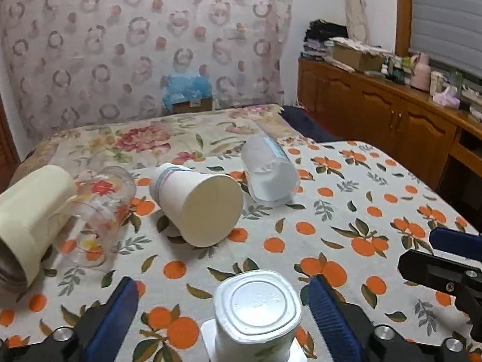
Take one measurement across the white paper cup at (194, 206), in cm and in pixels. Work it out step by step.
Physical size ≈ 6.3 cm
Edges: (187, 242), (201, 172)
Size in pixels = √((201 − 187)² + (242 − 172)²) = 71 px
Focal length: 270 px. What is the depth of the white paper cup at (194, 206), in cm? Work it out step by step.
Depth = focal length × physical size ÷ size in pixels = 270 × 6.3 ÷ 71 = 24.0 cm
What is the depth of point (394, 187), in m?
0.33
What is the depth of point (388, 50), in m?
1.48
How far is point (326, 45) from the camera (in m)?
1.69
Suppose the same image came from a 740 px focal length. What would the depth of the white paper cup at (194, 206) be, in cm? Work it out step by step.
Depth = focal length × physical size ÷ size in pixels = 740 × 6.3 ÷ 71 = 65.7 cm
